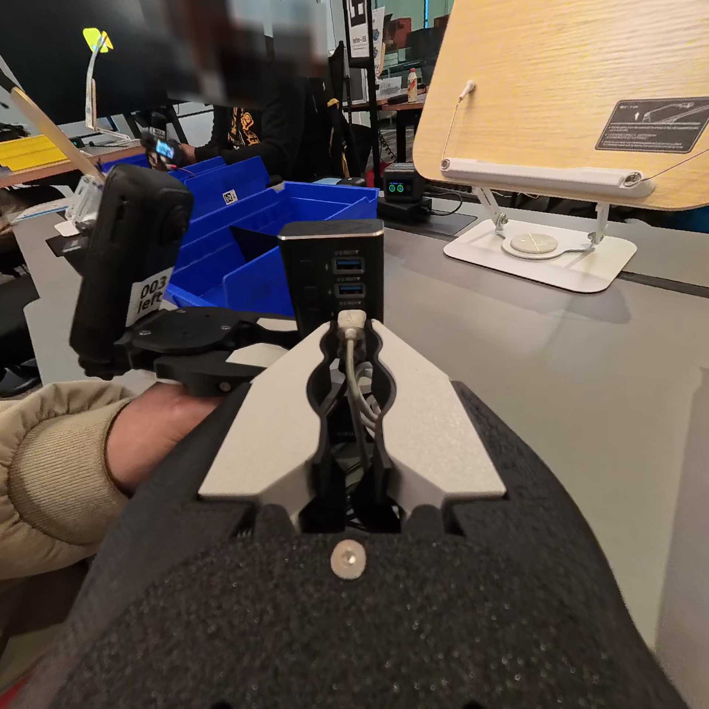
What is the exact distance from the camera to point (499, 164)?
0.347 m

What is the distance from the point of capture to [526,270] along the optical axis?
41.0cm

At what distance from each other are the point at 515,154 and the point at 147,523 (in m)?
0.439

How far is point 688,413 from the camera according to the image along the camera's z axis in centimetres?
23.9

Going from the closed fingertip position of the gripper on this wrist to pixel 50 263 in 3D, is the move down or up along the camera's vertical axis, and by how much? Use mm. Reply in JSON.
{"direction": "up", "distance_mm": 211}

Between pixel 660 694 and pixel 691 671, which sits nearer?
pixel 660 694

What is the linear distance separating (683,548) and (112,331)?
0.357m

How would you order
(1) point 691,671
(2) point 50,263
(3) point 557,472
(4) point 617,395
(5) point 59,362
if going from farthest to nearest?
(2) point 50,263 → (5) point 59,362 → (4) point 617,395 → (3) point 557,472 → (1) point 691,671

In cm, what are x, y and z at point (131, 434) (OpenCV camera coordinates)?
(-12.9, 4.6, 17.1)

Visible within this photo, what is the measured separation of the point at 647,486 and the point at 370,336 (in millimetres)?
235

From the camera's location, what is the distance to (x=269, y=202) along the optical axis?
530mm

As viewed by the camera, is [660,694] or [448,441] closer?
[660,694]

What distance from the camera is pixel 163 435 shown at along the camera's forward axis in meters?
0.168

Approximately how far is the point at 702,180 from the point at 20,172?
2.083 meters

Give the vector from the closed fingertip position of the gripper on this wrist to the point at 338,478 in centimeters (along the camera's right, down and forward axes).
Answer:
(-1.2, 11.4, 8.5)

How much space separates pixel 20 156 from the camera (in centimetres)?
133.4

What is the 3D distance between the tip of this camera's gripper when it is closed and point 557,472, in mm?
195

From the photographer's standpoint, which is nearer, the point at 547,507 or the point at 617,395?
the point at 547,507

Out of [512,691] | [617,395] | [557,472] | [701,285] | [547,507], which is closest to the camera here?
[512,691]

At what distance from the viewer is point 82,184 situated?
3.225 feet

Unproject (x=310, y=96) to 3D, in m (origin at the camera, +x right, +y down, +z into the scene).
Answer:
(-0.171, -1.000, 1.155)

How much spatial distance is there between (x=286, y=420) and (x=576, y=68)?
0.436 metres

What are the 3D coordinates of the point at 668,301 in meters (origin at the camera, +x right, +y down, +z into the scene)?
(0.354, -0.060, 0.336)

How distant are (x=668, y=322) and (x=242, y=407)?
0.430 meters

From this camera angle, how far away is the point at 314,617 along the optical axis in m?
0.043

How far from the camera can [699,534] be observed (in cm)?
18.4

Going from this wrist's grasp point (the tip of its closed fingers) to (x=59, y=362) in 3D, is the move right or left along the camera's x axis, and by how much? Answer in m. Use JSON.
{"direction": "left", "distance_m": 0.403}
